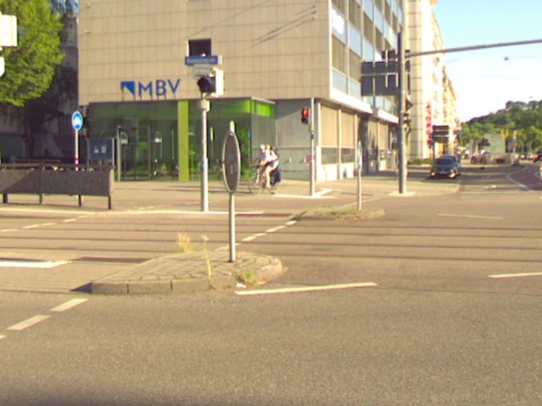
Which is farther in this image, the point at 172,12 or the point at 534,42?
the point at 172,12

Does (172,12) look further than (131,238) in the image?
Yes

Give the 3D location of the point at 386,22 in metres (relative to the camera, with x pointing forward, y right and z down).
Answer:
(74.42, 10.25, -15.73)

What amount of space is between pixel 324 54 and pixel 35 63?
14.9m

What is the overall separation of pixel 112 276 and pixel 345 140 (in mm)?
44720

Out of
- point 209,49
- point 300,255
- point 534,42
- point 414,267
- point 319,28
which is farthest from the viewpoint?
point 209,49

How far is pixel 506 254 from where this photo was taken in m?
11.3

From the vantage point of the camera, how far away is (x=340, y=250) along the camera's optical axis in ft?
39.3

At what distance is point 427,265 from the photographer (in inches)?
399

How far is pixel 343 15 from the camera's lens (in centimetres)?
4846

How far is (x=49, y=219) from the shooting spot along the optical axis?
18.1 meters

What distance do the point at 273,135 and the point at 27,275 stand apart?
112 ft

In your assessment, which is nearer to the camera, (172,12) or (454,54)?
(454,54)

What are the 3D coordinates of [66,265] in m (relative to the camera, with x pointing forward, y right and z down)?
(9.49, -2.39, 0.71)

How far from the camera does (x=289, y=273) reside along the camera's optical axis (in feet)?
29.7

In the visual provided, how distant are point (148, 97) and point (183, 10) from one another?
4.88m

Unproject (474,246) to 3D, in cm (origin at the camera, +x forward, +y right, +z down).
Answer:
(1242, 292, 60)

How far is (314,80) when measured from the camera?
137 feet

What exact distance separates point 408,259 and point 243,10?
109 ft

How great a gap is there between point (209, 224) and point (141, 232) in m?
1.97

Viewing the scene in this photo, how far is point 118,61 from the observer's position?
44114 millimetres

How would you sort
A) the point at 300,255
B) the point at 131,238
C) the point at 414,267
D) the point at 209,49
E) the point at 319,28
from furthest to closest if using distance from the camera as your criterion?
the point at 209,49, the point at 319,28, the point at 131,238, the point at 300,255, the point at 414,267

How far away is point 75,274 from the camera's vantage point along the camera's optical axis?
886 centimetres
